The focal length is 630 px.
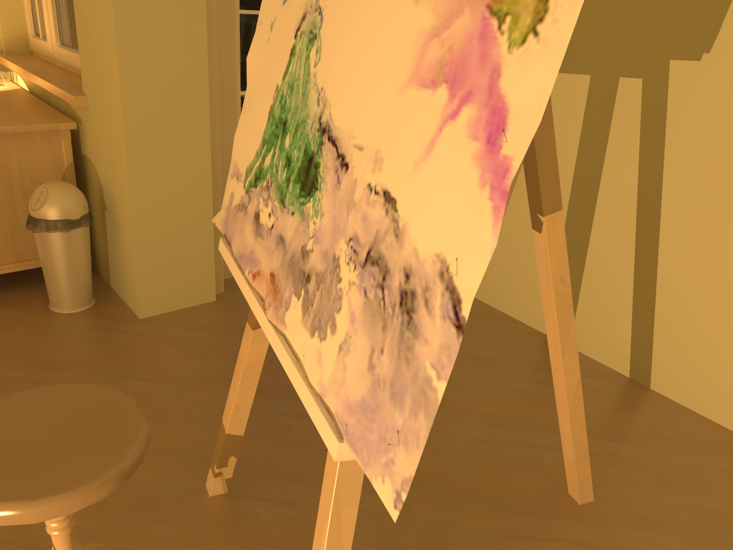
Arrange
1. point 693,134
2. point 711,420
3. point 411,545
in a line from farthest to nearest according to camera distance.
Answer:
point 711,420 → point 693,134 → point 411,545

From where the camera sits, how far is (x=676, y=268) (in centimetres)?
223

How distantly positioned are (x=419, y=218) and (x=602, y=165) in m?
1.85

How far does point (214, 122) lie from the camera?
8.51 feet

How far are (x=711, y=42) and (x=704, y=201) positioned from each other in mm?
502

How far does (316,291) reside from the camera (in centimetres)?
101

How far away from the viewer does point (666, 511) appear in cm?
182

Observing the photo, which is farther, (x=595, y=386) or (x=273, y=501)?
(x=595, y=386)

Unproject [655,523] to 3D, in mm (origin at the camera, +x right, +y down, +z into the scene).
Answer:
(807, 693, 1773)

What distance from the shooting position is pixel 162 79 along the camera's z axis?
7.69 ft

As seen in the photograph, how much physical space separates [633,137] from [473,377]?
104 centimetres

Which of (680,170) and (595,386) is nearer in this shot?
(680,170)

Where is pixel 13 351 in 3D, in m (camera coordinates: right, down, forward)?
(-1.31, 0.28, 2.35)

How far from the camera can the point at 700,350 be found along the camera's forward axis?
2226mm

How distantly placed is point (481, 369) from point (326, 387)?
1611 millimetres

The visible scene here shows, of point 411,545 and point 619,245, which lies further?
point 619,245

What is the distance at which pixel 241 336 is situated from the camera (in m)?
2.56

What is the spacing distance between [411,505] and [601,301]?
121 centimetres

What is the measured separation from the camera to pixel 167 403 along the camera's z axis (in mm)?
2125

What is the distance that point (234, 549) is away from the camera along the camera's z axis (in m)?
1.59

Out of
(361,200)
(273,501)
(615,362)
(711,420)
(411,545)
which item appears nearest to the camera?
(361,200)

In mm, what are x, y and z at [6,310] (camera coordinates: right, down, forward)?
(-1493, 147, 2629)

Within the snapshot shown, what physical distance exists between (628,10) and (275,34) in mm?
1434
